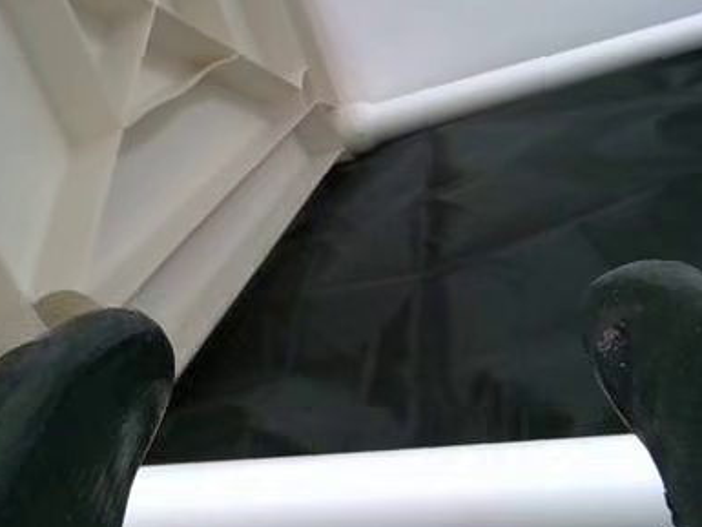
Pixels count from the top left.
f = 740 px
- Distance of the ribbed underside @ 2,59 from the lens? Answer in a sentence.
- Seen from the camera, the ribbed underside @ 2,59 lies at a depth of 300 mm.
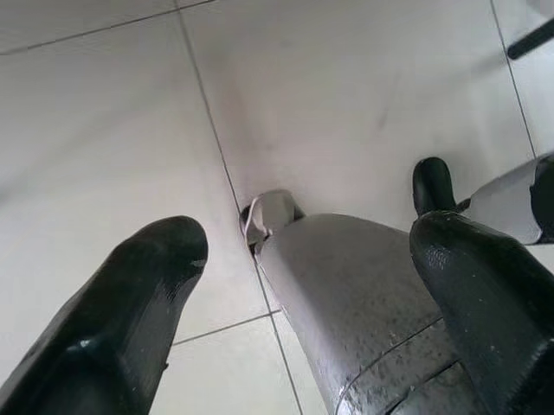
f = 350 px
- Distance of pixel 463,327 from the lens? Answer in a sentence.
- Seen from the camera, pixel 463,327 lies at a depth of 77 mm.
